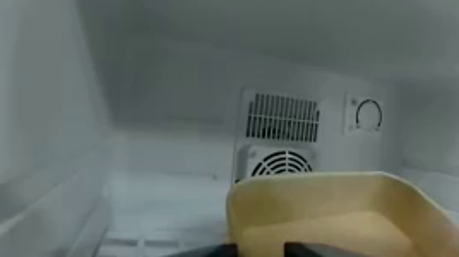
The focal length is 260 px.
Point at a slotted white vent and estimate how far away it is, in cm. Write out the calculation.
Position in the image: (274, 115)
Opposite edges: (281, 139), (284, 96)
Apparent size = sqrt((284 - 281)**2 + (139 - 96)**2) = 43 px
Actual size ~ 4.7 cm
Distance = focal length * actual size / apparent size = 260 * 4.7 / 43 = 28.4 cm
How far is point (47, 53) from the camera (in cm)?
7.6
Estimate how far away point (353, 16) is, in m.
0.151
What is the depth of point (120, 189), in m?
0.222
